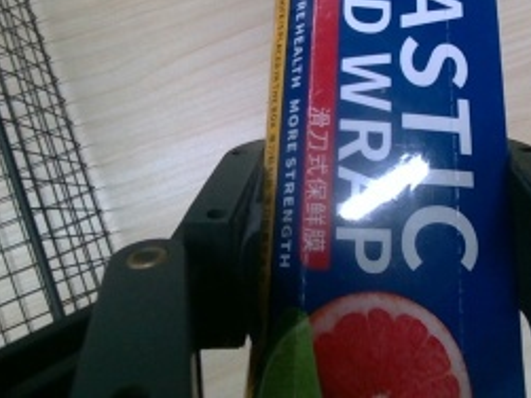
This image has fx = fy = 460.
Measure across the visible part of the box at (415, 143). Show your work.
Actual span ≈ 4.7 cm
Endpoints: (267, 143), (506, 143)
Span in the image = 506 - 267 = 239 px
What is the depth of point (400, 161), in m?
0.087
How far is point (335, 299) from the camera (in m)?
0.078
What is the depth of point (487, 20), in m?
0.101
